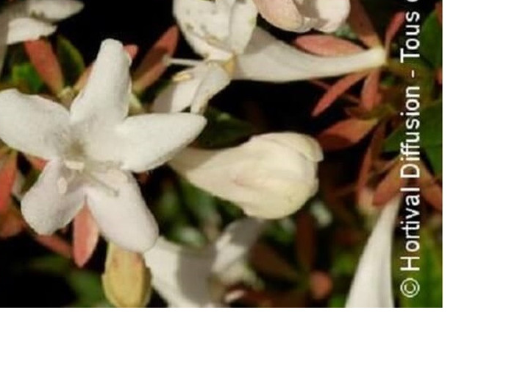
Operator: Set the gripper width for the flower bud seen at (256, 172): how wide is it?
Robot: 0.7 cm
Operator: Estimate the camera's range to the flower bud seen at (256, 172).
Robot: 16.8 cm
